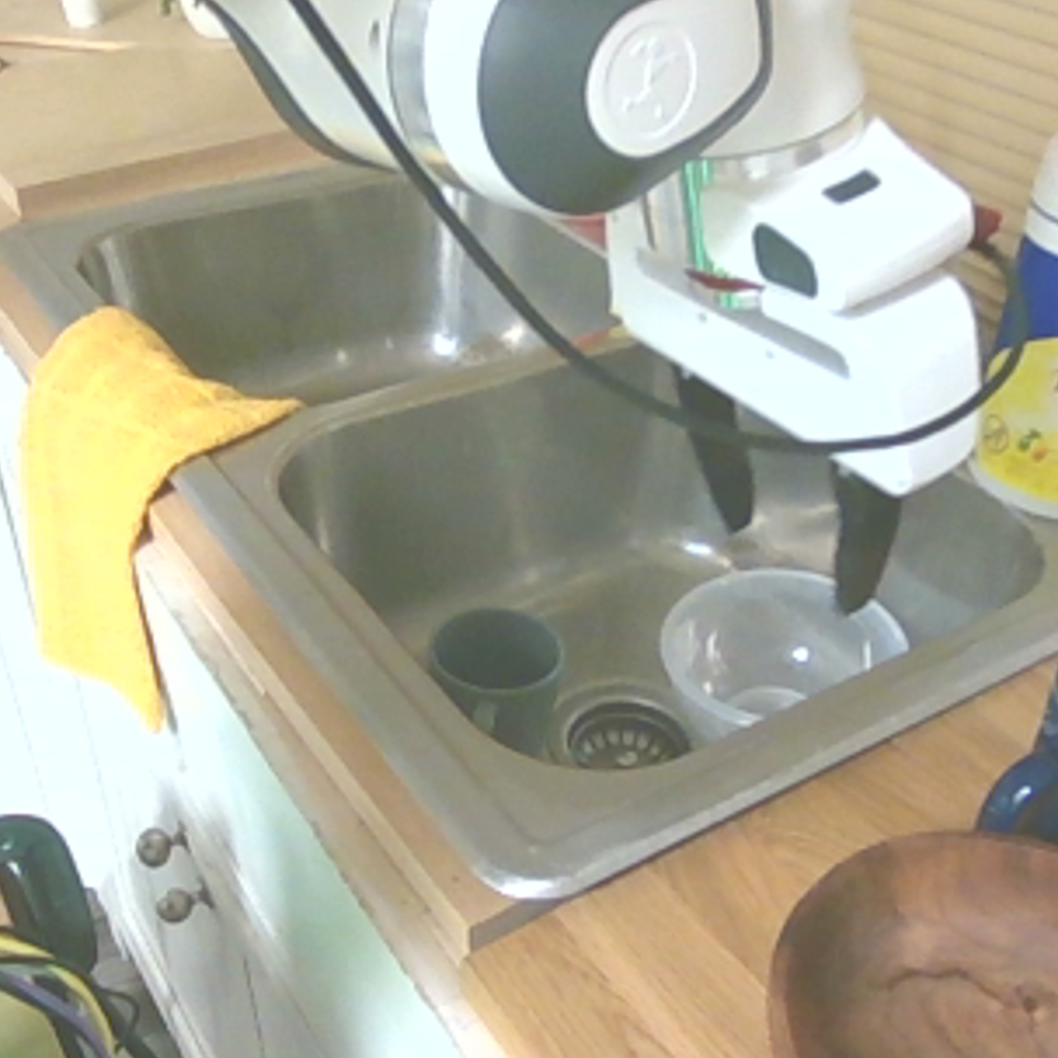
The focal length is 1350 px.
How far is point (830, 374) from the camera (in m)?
0.51
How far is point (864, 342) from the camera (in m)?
0.47
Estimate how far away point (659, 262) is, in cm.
58.6
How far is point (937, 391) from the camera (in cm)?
47.9
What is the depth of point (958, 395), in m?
0.48
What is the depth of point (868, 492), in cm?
54.5
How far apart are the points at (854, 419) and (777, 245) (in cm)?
7.6
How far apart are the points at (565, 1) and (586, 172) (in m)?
0.05
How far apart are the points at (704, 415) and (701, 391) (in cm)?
1.3
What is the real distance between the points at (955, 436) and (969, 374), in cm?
2.3
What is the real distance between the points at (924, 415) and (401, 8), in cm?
22.5
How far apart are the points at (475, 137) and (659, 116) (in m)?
0.06
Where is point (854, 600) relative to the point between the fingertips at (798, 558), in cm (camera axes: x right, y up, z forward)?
1.4, -1.9, -4.5
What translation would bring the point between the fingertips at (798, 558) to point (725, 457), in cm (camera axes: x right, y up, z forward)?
-3.4, 4.8, 0.3
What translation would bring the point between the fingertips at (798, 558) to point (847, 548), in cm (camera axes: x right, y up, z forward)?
0.6, 0.4, -6.7
